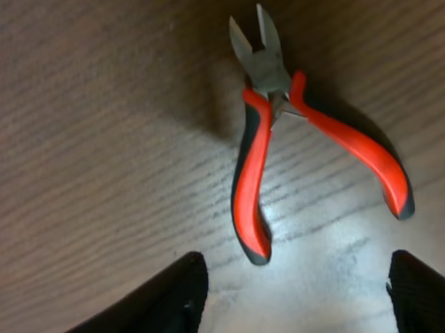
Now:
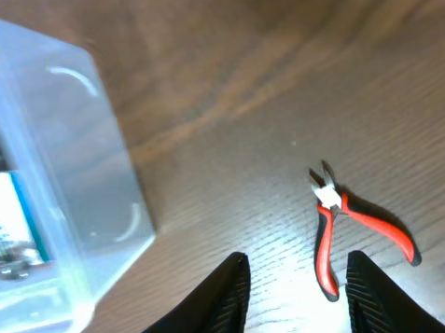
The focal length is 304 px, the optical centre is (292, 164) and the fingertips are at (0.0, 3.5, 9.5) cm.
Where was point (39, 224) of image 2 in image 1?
out of view
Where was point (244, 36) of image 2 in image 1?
out of view
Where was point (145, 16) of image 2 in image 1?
out of view
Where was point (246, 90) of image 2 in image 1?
out of view
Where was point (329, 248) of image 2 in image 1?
[260, 178]
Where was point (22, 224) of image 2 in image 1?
out of view
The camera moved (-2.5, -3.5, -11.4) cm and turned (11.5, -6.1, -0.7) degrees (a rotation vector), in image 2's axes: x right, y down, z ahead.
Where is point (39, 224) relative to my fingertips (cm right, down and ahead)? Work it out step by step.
Same point in image 1: out of view, so can't triangulate
Depth by eye ≈ 23.7 cm
Right of the camera ≈ -20.0 cm
Down from the camera ≈ 4.7 cm
Offset = (right, down, depth) - fingertips = (-20.0, 4.7, 23.7) - (0.0, 3.5, 9.5) = (-20.0, 1.2, 14.2) cm
Between the fingers? no
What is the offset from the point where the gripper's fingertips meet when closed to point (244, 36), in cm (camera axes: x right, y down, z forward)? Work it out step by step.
Same point in image 1: out of view, so can't triangulate
Depth by eye ≈ 21.9 cm
Right of the camera = (x - centre x) · depth / focal length = (244 - 292) · 21.9 / 304 = -3.5 cm
Down from the camera = (y - centre y) · depth / focal length = (36 - 164) · 21.9 / 304 = -9.2 cm
Offset = (right, down, depth) - fingertips = (-3.5, -9.2, 21.9) - (0.0, 3.5, 9.5) = (-3.5, -12.7, 12.4) cm
Between the fingers? no
